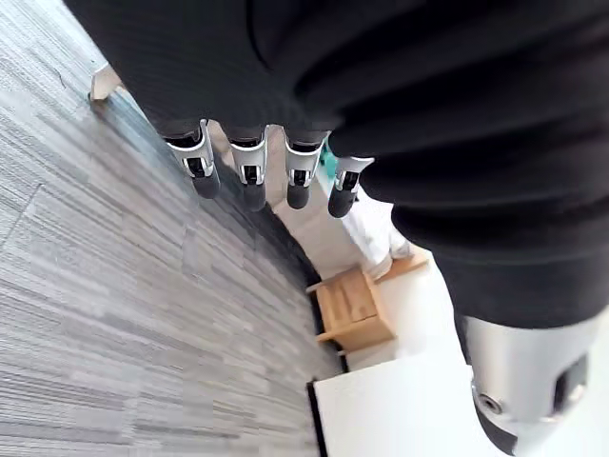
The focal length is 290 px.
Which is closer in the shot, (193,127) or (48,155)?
(193,127)

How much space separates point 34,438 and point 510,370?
0.692 metres

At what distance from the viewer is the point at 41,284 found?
21.88 inches

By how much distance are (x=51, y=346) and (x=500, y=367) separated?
0.710 metres

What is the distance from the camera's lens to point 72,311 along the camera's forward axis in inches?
23.06

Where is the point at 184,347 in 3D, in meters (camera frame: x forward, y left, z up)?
(0.788, 0.350, -0.298)

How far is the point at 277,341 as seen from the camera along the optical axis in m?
1.181

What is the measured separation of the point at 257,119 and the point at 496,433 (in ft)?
0.888

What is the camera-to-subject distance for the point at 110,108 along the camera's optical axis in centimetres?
86.1

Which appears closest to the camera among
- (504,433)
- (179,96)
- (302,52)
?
(302,52)

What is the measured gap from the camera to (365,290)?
172.2 centimetres

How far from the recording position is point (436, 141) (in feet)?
0.202

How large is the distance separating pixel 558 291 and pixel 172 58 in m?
0.137

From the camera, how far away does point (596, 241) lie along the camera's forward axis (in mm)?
79

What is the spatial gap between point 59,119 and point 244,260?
0.703 metres

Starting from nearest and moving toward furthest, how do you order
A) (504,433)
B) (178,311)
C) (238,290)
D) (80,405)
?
1. (504,433)
2. (80,405)
3. (178,311)
4. (238,290)

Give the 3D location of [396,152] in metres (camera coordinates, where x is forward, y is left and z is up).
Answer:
(0.072, -0.021, 0.021)

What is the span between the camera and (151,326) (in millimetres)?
729

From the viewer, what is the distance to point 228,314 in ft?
3.218

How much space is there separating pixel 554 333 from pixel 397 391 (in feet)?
4.029

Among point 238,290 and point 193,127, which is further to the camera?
point 238,290

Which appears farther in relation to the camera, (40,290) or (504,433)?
(40,290)

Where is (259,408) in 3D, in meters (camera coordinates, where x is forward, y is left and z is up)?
(0.946, 0.173, -0.560)
